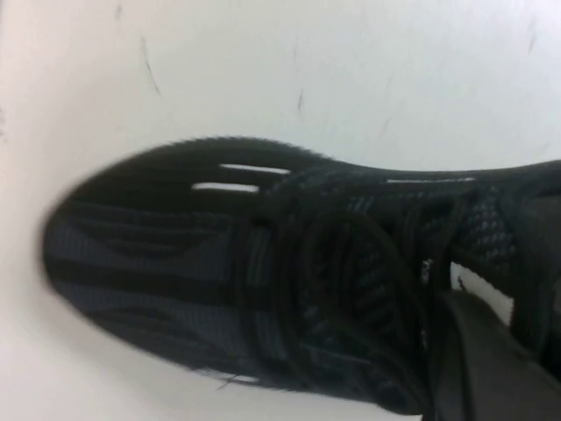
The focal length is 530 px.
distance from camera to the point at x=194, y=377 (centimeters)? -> 24 centimeters.
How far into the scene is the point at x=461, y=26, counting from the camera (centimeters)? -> 23 centimeters.
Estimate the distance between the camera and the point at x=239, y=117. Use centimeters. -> 23 centimeters.
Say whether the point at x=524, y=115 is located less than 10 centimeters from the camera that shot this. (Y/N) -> N.
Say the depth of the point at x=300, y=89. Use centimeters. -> 23 centimeters.
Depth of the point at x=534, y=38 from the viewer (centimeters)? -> 23 centimeters.
